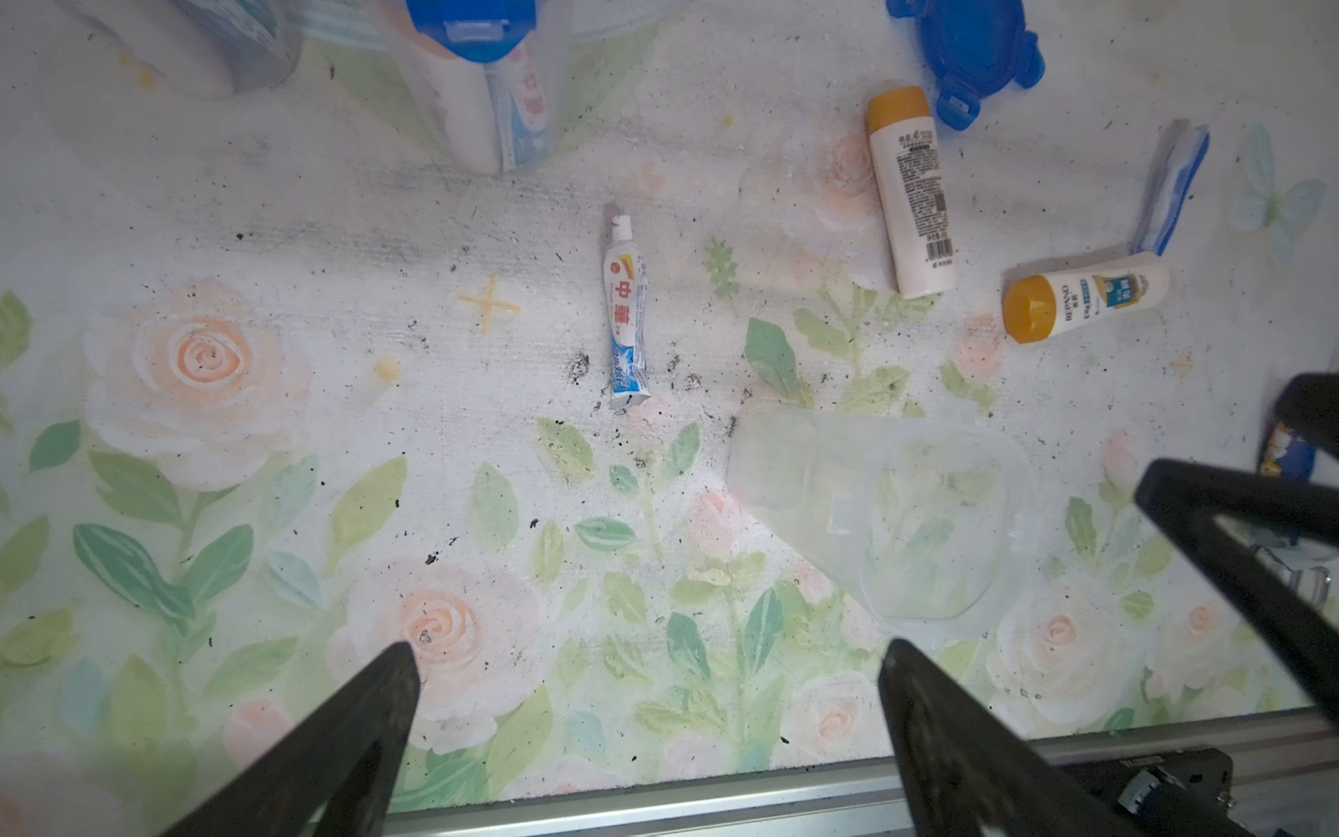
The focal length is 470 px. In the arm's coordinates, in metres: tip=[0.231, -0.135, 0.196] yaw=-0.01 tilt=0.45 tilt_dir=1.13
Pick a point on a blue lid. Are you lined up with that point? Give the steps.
Blue lid: pixel (481, 30)
Spot straight below the gripper: (592, 477)
Offset right in the image ≈ -0.038 m
Offset up in the image ≈ 0.149 m
Image right, in the arm's axes = (cos(yaw), sin(yaw)) = (cos(-0.01), sin(-0.01)) = (1.000, -0.010)
Image up, in the arm's axes = (-sin(yaw), cos(yaw)) = (0.010, 1.000)
Move = offset right * image right + offset up * image up = -0.038 * (1.000, -0.010) + 0.149 * (0.010, 1.000) = (-0.037, 0.149) m
Target = tip + move = (0.231, -0.135) + (-0.037, 0.149) = (0.194, 0.014) m
Distance to move = sqrt((-0.037)^2 + 0.149^2) = 0.154 m
Lined up (within 0.02 m)? 0.154 >= 0.02, so no
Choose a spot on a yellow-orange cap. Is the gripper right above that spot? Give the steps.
Yellow-orange cap: pixel (904, 102)
Spot straight below the gripper: (592, 477)
Offset right in the image ≈ 0.194 m
Offset up in the image ≈ 0.214 m
Image right, in the arm's axes = (cos(yaw), sin(yaw)) = (cos(-0.01), sin(-0.01)) = (1.000, -0.010)
Image up, in the arm's axes = (-sin(yaw), cos(yaw)) = (0.010, 1.000)
Move = offset right * image right + offset up * image up = 0.194 * (1.000, -0.010) + 0.214 * (0.010, 1.000) = (0.196, 0.212) m
Target = tip + move = (0.231, -0.135) + (0.196, 0.212) = (0.427, 0.077) m
Distance to move = sqrt(0.196^2 + 0.212^2) = 0.289 m
Lined up (within 0.02 m)? 0.289 >= 0.02, so no
